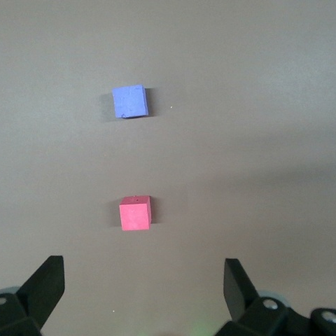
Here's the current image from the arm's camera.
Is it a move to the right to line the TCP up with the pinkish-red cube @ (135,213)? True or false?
false
